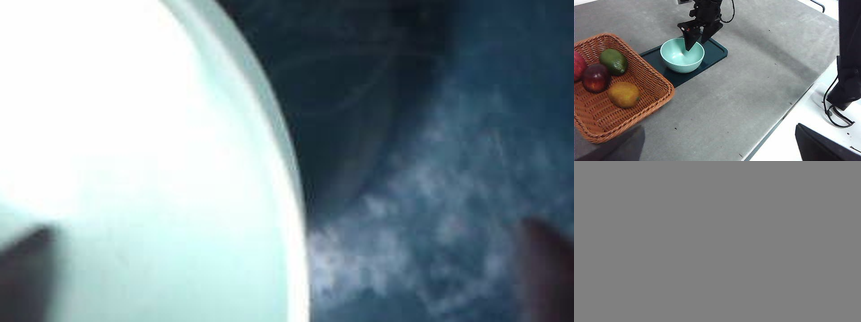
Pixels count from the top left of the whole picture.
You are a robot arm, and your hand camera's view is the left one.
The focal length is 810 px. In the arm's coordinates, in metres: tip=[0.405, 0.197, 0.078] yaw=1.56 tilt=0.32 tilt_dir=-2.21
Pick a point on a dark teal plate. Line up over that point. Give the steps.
Dark teal plate: pixel (4, 146)
Going straight down, the gripper lands at: (293, 247)
Offset right in the image ~ -0.065 m
Offset up in the image ~ 0.003 m
Image right, in the arm's axes = (cos(yaw), sin(yaw)) = (cos(1.56), sin(1.56)) = (0.011, 1.000)
Image up, in the arm's axes = (-sin(yaw), cos(yaw)) = (-1.000, 0.011)
Move = offset right * image right + offset up * image up = -0.065 * (0.011, 1.000) + 0.003 * (-1.000, 0.011) = (-0.004, -0.065) m
Goal = tip + move = (0.405, 0.197) + (-0.004, -0.065) = (0.401, 0.132) m
Length of the move = sqrt((-0.004)**2 + (-0.065)**2) = 0.065 m
Lined up before moving (within 0.02 m)? 0.065 >= 0.02, so no
